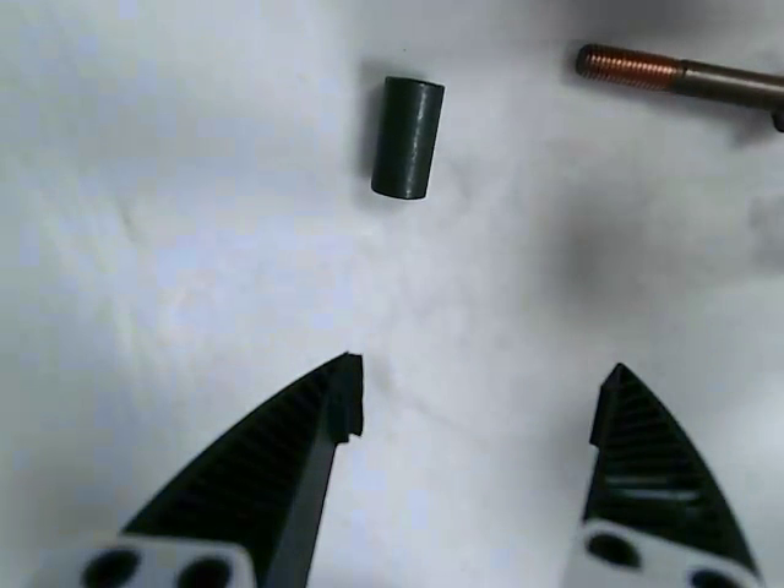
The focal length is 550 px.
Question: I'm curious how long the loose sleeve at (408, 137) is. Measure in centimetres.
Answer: About 3.4 cm

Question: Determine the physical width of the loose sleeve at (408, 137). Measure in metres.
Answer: About 0.017 m

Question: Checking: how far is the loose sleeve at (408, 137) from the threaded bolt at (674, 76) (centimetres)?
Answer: About 8.0 cm

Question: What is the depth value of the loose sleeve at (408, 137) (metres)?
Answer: About 0.163 m

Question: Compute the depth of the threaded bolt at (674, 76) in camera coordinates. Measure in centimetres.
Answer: About 16.3 cm

